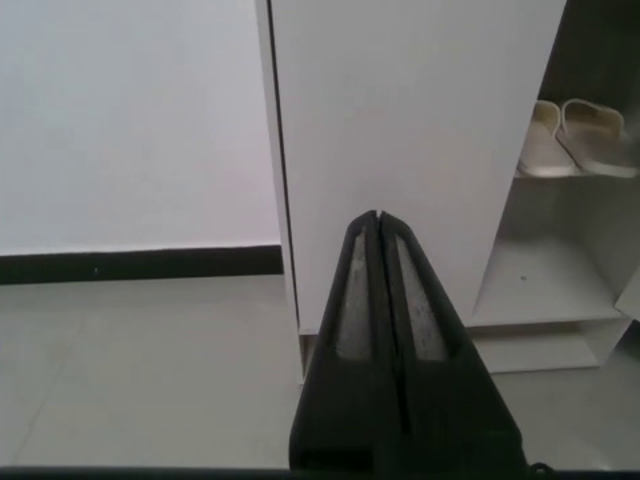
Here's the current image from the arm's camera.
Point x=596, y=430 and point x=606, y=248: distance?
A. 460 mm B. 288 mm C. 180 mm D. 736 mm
B
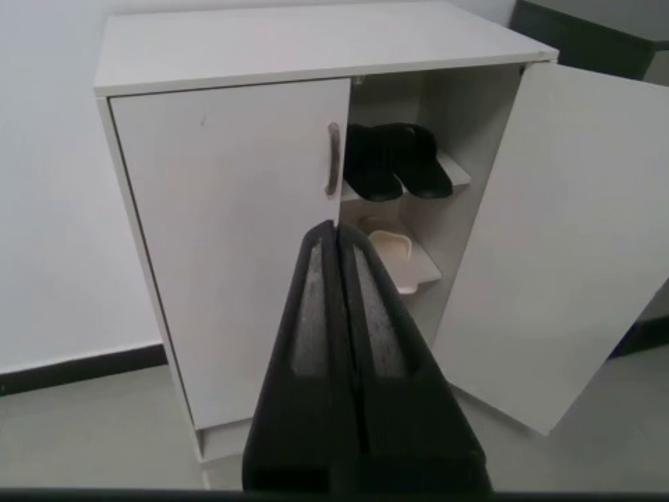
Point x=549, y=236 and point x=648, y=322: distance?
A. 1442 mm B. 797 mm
B
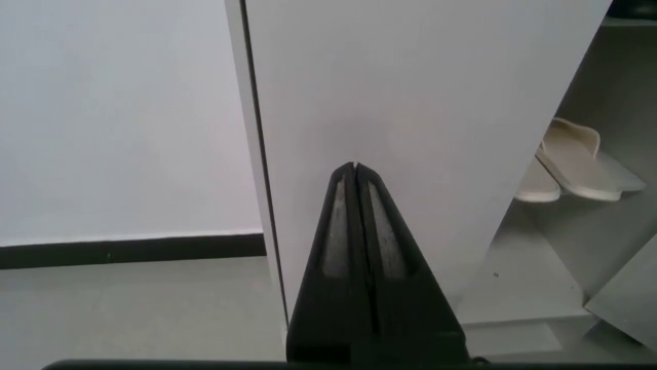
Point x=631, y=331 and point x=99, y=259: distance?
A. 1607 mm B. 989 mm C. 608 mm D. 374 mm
B
